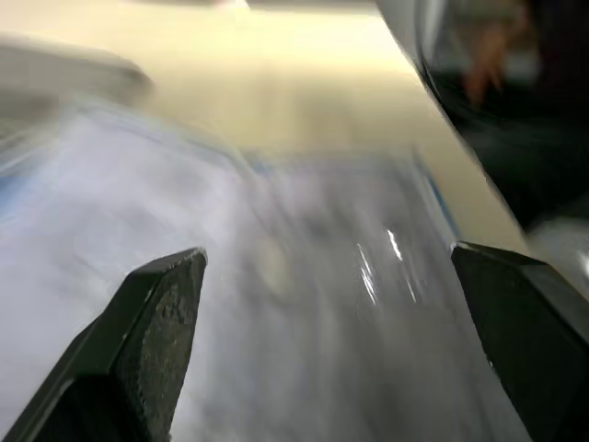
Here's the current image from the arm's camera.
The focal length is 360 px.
Comparing how far the spot at pixel (261, 391) and the spot at pixel (357, 304) are from the camera, the nearer is the spot at pixel (261, 391).
The spot at pixel (369, 200) sits 16.9 centimetres from the camera.
Going straight from the spot at pixel (261, 391) to the spot at pixel (467, 263) covers 6.4 centimetres.
The segment joining the spot at pixel (530, 325) and the spot at pixel (369, 200) has a length of 10.6 centimetres.
The camera sees the spot at pixel (286, 348) at a depth of 11.0 centimetres.
The range from the camera to the spot at pixel (467, 263) is 9.0 centimetres.
The vector from the spot at pixel (104, 224) to the spot at pixel (357, 304) has a length of 9.5 centimetres.
Of the spot at pixel (530, 325) and the spot at pixel (104, 224), the shallower in depth is the spot at pixel (530, 325).
